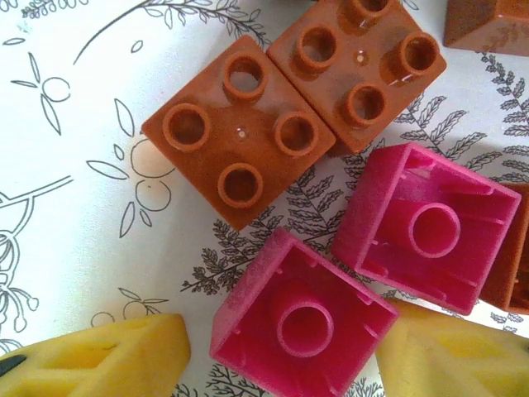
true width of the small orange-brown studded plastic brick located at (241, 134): 0.030 meters
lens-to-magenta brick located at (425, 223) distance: 0.080 meters
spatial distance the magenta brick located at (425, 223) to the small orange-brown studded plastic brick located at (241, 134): 0.050 meters
